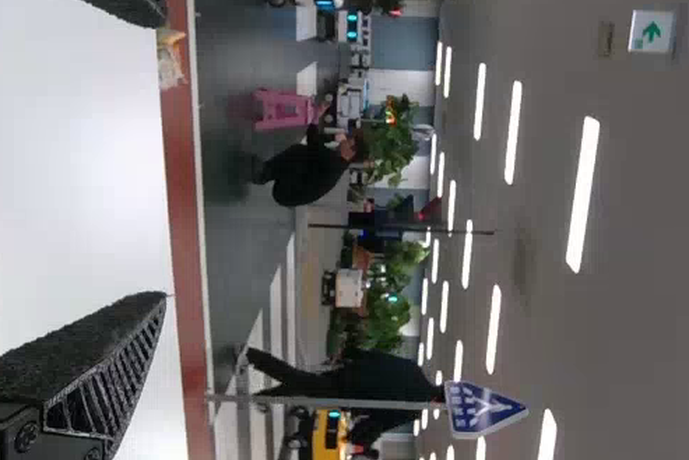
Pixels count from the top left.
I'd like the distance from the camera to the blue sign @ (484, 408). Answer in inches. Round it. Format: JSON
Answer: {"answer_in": 134}
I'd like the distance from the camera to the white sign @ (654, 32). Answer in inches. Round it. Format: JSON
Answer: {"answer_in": 119}
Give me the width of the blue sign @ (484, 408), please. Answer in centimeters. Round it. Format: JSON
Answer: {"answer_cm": 48}
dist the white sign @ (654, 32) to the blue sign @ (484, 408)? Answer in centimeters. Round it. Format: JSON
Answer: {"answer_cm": 245}
